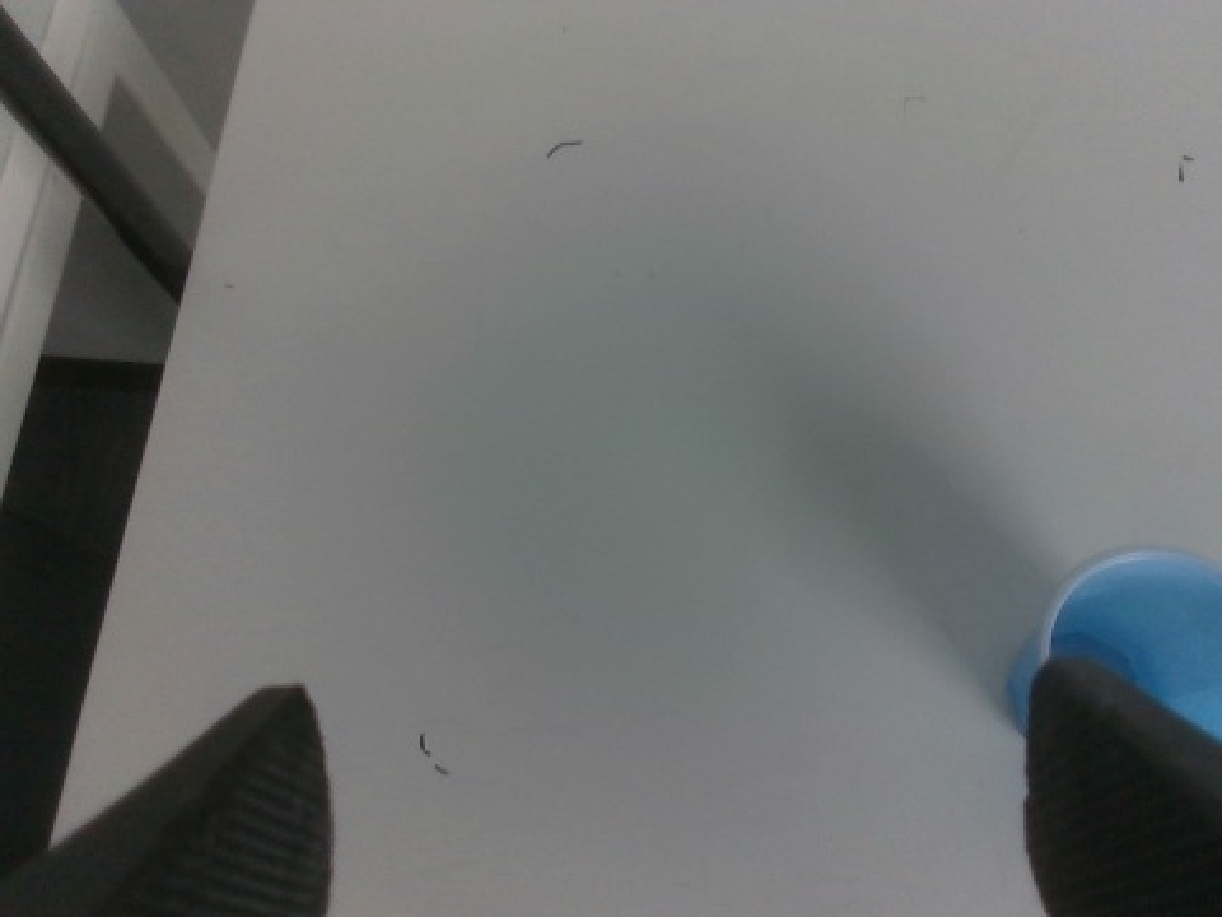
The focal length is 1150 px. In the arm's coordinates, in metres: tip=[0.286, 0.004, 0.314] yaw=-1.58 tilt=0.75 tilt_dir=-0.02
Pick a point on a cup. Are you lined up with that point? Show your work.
Cup: pixel (1172, 645)
Going straight down, the gripper lands at: (680, 858)
Offset right in the picture ≈ 0.156 m
Offset up in the picture ≈ 0.055 m
Picture right, in the arm's axes = (cos(yaw), sin(yaw)) = (cos(-1.58), sin(-1.58)) = (-0.009, -1.000)
Picture up, in the arm's axes = (-sin(yaw), cos(yaw)) = (1.000, -0.009)
Move = offset right * picture right + offset up * picture up = 0.156 * (-0.009, -1.000) + 0.055 * (1.000, -0.009) = (0.054, -0.156) m
New position = tip + move = (0.286, 0.004) + (0.054, -0.156) = (0.340, -0.152) m
Distance to move = sqrt(0.054^2 + (-0.156)^2) = 0.165 m
Lined up (within 0.02 m)? 0.165 >= 0.02, so no
